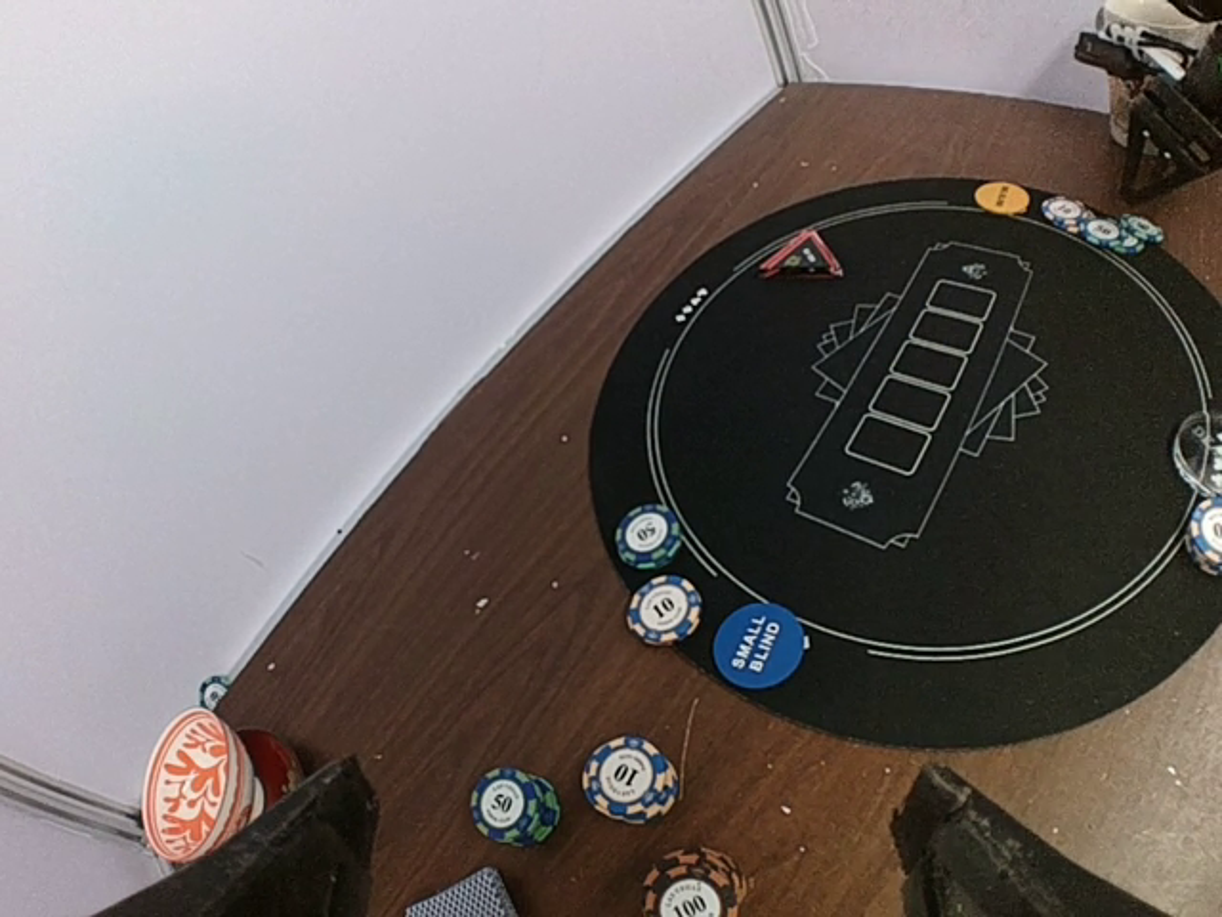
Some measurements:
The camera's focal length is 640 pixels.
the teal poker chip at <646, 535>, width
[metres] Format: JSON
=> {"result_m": 0.040}
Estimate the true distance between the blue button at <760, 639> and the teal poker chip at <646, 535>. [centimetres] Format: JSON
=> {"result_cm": 9.7}
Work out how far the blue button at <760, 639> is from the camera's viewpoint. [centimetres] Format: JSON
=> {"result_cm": 32.7}
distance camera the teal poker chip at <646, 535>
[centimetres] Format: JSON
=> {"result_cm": 38.5}
